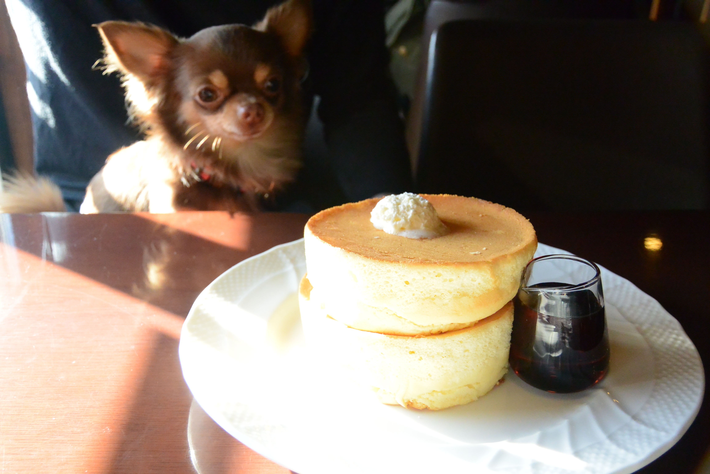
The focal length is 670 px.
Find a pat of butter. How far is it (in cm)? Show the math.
Position in the image: (407, 217)
Opposite edges: (373, 209), (445, 226)
Span in pixels = sqrt((445 - 373)^2 + (226 - 209)^2) = 74 px
True span ≈ 4.0 cm
Distance from the camera = focal length * true span / span in pixels = 670 * 4.0 / 74 = 36.2 cm
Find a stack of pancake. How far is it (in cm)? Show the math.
Position in the image: (417, 299)
Opposite edges: (302, 308), (517, 291)
Span in pixels = sqrt((517 - 302)^2 + (308 - 291)^2) = 216 px
True span ≈ 11.0 cm
Distance from the camera = focal length * true span / span in pixels = 670 * 11.0 / 216 = 34.1 cm
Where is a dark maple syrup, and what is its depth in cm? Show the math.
Position in the image: (559, 338)
Opposite edges: (542, 283), (575, 391)
Span in pixels = sqrt((575 - 542)^2 + (391 - 283)^2) = 113 px
True span ≈ 5.7 cm
Distance from the camera = focal length * true span / span in pixels = 670 * 5.7 / 113 = 33.8 cm
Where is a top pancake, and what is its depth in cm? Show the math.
Position in the image: (443, 249)
Opposite edges: (311, 232), (535, 234)
Span in pixels = sqrt((535 - 311)^2 + (234 - 232)^2) = 224 px
True span ≈ 12.2 cm
Distance from the camera = focal length * true span / span in pixels = 670 * 12.2 / 224 = 36.5 cm
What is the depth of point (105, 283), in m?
0.44
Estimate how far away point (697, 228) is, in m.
0.50
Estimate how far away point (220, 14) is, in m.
0.53
